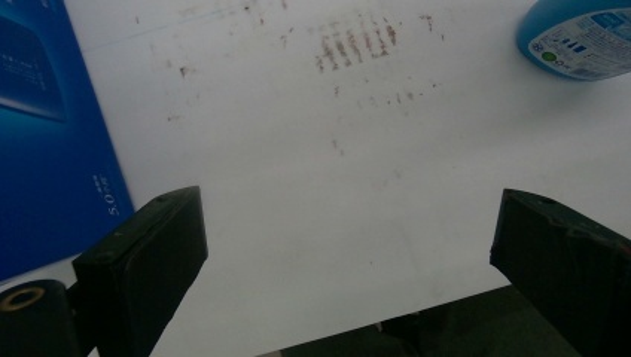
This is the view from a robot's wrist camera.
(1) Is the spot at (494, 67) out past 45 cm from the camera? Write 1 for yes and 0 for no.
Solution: 0
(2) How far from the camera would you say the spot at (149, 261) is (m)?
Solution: 0.068
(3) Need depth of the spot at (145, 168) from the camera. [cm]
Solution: 28.0
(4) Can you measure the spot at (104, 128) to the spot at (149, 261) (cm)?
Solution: 25.8
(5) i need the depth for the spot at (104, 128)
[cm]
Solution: 27.3
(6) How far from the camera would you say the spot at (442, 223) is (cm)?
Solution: 28.4
